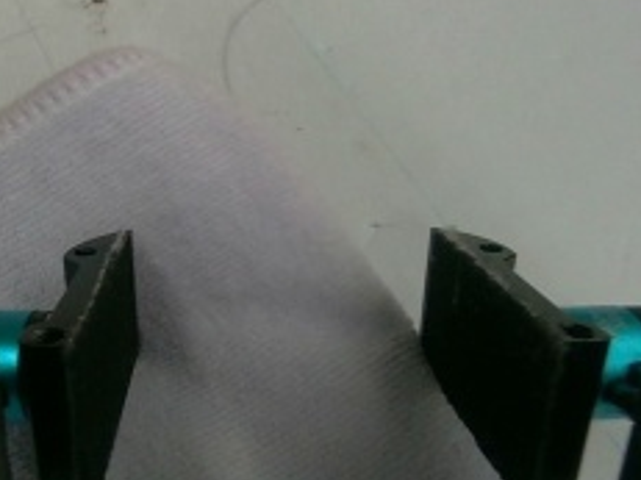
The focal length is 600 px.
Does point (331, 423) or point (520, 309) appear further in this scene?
point (331, 423)

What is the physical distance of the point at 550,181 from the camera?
5.46 inches

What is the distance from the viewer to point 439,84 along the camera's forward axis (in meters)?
0.146

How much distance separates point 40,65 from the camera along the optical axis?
5.21 inches

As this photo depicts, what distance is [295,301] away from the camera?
10.1 centimetres

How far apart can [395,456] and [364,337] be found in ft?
0.077

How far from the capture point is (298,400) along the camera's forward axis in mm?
110

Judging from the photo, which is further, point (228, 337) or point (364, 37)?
point (364, 37)

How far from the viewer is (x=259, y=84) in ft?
0.455

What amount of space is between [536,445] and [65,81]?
95mm

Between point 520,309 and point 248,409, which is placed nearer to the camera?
point 520,309

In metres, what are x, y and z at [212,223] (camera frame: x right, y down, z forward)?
(-0.018, -0.003, 0.100)

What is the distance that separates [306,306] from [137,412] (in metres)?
0.035

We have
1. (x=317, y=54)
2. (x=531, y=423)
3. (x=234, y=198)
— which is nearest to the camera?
(x=531, y=423)

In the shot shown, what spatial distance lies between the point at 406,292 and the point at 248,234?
0.037 metres

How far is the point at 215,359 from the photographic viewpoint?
0.346 feet

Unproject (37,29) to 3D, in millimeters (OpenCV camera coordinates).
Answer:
(-68, -51, 137)

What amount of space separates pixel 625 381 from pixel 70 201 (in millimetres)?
83

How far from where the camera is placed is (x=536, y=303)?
76 millimetres

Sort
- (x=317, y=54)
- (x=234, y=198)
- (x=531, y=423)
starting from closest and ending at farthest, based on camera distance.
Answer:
(x=531, y=423), (x=234, y=198), (x=317, y=54)

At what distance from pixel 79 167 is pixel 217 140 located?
0.083 ft

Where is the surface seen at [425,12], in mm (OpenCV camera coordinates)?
(25, -55, 155)

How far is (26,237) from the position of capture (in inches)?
3.68
